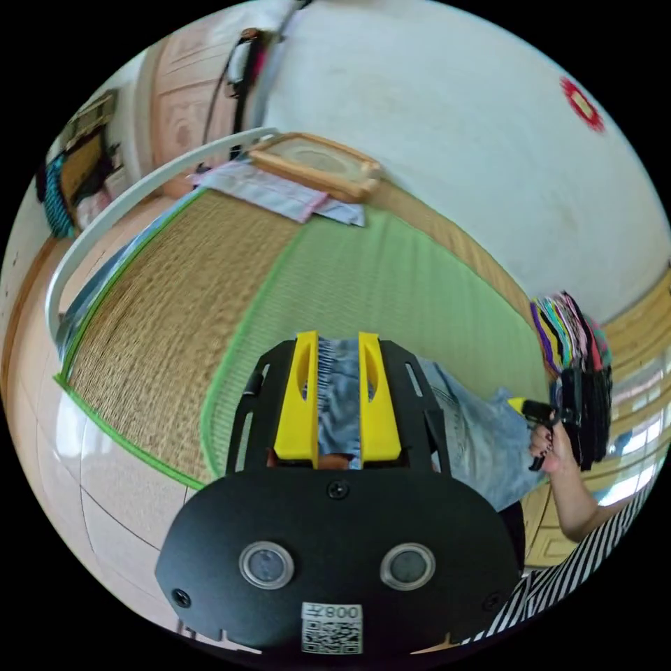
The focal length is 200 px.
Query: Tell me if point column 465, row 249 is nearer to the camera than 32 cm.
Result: no
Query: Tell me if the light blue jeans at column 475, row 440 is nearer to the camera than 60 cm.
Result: yes
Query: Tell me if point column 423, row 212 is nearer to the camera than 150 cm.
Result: yes
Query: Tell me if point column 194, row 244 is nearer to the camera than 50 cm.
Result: yes
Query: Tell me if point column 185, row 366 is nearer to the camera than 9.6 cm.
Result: no
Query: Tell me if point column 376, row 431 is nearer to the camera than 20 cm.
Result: yes
